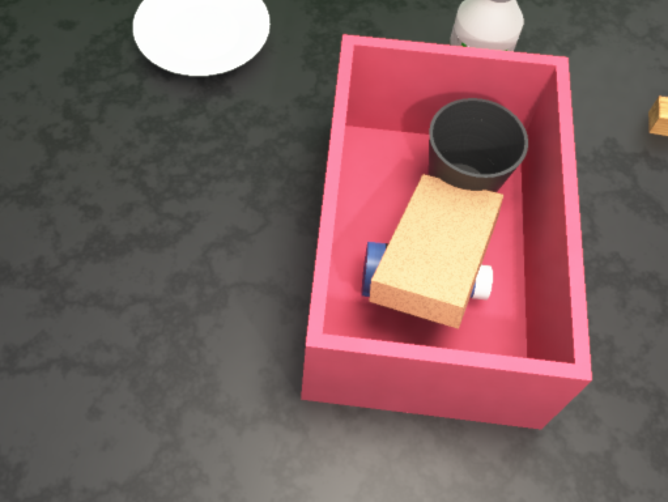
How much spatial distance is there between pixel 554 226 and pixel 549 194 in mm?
38

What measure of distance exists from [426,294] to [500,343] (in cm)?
12.1

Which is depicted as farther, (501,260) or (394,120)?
(394,120)

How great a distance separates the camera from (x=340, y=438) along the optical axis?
2.136ft

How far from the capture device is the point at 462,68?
0.714 metres

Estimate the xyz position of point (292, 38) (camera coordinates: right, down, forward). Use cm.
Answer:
(-4.6, -23.3, 85.8)

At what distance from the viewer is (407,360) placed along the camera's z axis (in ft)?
1.847

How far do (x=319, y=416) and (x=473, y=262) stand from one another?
17.9 cm

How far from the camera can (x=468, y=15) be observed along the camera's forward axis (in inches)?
28.86

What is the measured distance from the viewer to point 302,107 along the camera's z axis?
813 millimetres

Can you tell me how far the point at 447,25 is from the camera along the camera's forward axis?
88.1 centimetres

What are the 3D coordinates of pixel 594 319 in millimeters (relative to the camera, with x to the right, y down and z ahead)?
(231, 61, 718)

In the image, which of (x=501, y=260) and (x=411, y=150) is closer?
(x=501, y=260)

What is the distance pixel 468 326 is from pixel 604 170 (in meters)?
0.230

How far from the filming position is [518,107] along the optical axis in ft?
2.476

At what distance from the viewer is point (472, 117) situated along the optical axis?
733mm
